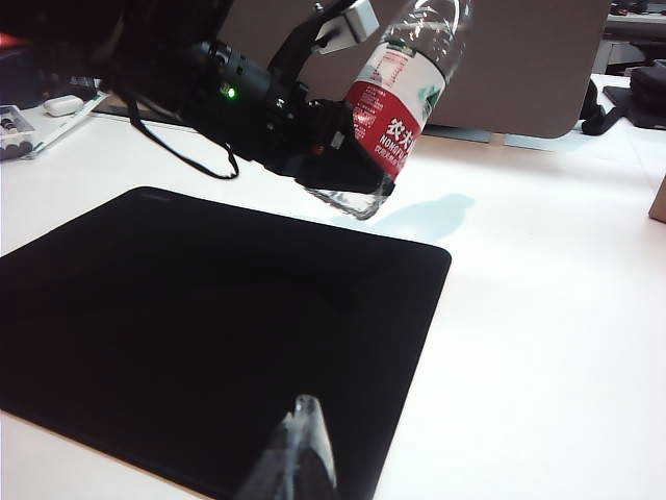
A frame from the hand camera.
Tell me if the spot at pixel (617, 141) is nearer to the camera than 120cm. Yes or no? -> Yes
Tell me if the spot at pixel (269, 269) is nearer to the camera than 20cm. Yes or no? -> No
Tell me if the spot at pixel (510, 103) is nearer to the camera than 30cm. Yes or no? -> No
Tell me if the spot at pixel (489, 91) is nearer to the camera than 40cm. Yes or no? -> No
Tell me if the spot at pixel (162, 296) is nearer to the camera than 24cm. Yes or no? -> No
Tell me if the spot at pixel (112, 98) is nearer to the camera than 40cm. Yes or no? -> No
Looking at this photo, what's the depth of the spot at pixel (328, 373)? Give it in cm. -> 30.5cm
